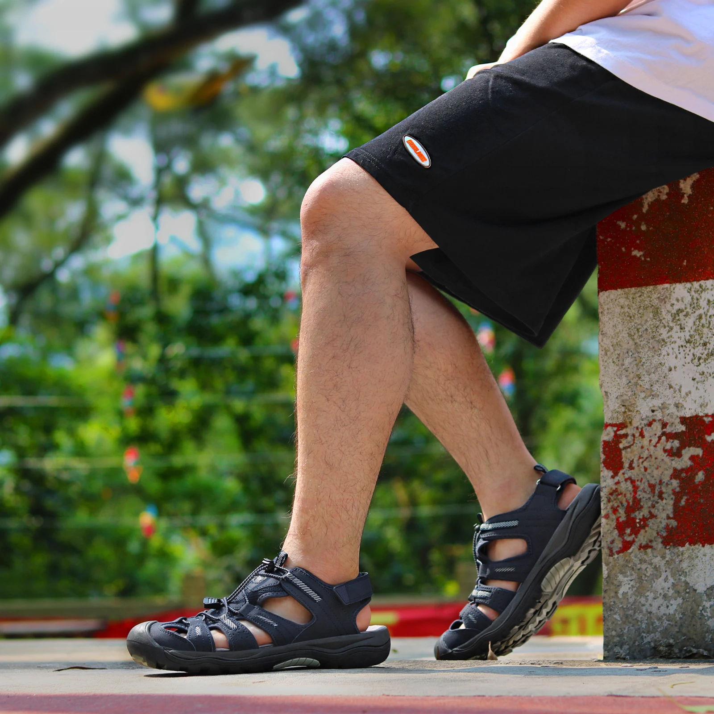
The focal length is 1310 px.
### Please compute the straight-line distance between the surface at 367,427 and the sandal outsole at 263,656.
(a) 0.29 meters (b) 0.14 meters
a

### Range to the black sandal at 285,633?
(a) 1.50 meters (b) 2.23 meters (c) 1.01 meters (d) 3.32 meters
a

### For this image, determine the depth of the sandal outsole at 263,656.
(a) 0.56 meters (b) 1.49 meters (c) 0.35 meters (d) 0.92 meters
b

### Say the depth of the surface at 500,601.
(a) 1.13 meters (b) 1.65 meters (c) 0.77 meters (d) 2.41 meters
b

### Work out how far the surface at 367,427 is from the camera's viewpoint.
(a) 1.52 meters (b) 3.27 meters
a

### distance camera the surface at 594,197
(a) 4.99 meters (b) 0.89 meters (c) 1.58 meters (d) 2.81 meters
c

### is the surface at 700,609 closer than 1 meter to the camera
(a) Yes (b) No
b

